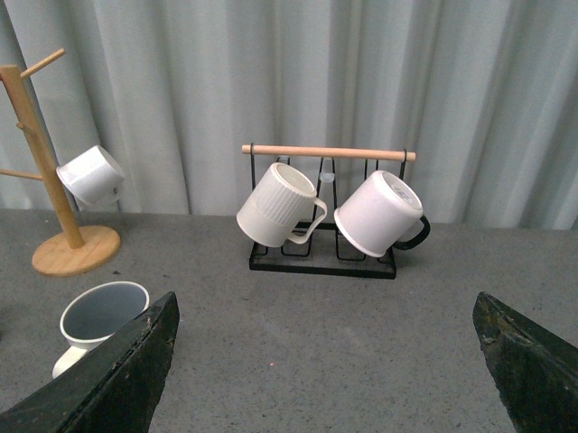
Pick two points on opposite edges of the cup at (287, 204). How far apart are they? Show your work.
Real span ≈ 11.8 cm
Edge pixels: (259, 243), (307, 178)
Span in the image = √((307 - 259)² + (243 - 178)²) = 81 px
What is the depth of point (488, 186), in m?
0.68
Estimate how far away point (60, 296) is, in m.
0.51
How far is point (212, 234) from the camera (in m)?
0.65
